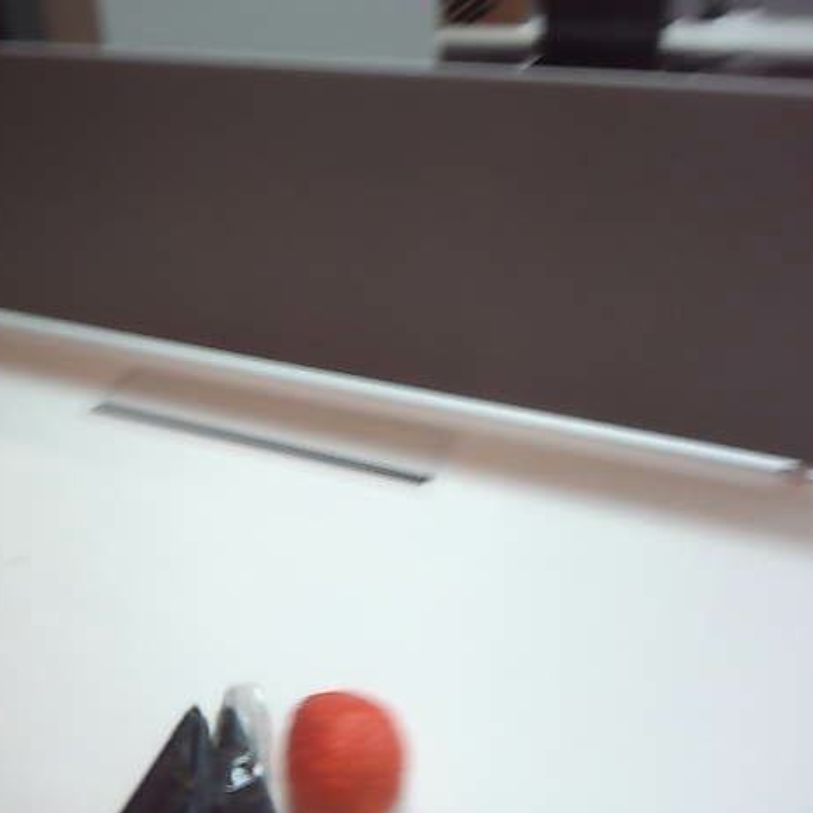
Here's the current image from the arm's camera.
To bring the tool in line with the orange, nudge it right.
Aiming the end effector at the orange requires, in the camera image, a move down.
In the gripper's forward direction, the gap from the tips to the orange measures 212 mm.
